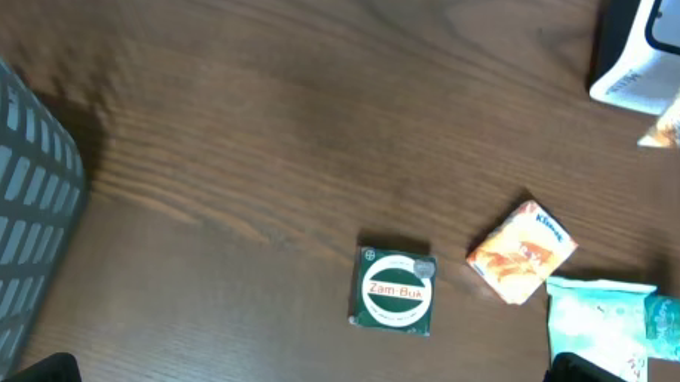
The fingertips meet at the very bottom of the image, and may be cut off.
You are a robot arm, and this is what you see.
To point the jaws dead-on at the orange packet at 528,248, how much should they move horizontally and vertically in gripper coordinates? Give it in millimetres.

It's 179 mm to the right and 126 mm down.

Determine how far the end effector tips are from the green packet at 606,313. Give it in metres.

It measures 0.381 m.

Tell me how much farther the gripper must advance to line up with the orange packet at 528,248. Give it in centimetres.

Close to 26.6 cm.

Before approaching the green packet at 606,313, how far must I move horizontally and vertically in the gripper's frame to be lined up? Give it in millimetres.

To line the gripper up with the green packet at 606,313 in its own frame, it should move 242 mm to the right and 172 mm down.

